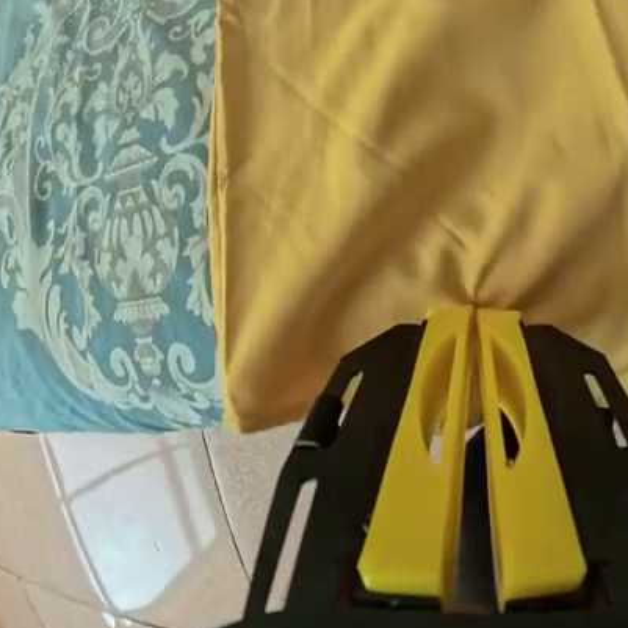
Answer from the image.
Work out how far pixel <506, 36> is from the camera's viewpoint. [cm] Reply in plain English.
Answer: In camera coordinates, pixel <506, 36> has a depth of 18.6cm.
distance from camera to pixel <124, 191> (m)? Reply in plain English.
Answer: Looking through the camera, pixel <124, 191> is about 0.294m away.
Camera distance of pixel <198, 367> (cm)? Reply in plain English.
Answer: Pixel <198, 367> appears at a camera distance of 27.3cm.
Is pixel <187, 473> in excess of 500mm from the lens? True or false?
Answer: true
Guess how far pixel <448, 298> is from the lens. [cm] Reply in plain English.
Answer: From where the picture was taken, pixel <448, 298> is about 20.0cm away.
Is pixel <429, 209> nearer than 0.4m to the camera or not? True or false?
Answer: true
